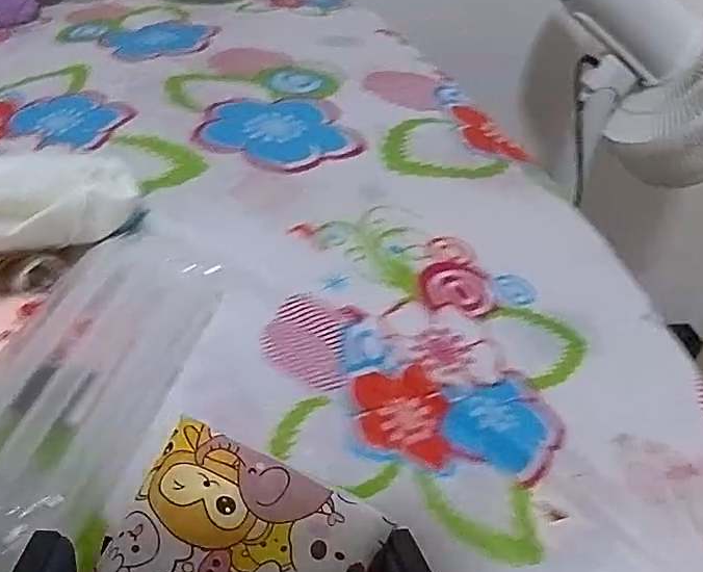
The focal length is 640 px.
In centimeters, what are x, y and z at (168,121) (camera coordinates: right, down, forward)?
(-8.9, -8.5, 30.9)

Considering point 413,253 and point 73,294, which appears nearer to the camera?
point 73,294

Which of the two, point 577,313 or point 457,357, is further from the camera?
point 577,313

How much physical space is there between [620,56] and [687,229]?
56.6 centimetres

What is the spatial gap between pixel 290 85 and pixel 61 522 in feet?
0.924

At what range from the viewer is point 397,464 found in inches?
6.46

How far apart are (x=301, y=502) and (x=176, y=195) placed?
17.3cm

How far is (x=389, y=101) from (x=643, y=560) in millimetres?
274

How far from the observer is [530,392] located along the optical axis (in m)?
0.191

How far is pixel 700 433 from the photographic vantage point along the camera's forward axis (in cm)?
18.8

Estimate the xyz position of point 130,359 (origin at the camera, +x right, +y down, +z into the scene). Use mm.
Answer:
(-65, 21, 181)

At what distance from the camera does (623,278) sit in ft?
0.813

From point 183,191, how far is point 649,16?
560 millimetres

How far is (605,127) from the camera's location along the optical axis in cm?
68.1

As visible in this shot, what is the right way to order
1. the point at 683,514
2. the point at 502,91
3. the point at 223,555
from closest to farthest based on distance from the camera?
the point at 223,555 < the point at 683,514 < the point at 502,91

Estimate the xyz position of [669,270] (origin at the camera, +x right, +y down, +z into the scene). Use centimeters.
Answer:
(61.8, -4.9, 113.5)

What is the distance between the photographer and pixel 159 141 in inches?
11.42

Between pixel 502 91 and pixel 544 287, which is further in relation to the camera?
pixel 502 91

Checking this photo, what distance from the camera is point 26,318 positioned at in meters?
0.179

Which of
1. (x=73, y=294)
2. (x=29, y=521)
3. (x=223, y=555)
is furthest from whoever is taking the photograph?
(x=73, y=294)

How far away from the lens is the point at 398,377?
7.46 inches

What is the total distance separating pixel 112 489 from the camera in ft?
0.481

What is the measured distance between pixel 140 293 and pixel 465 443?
114 mm
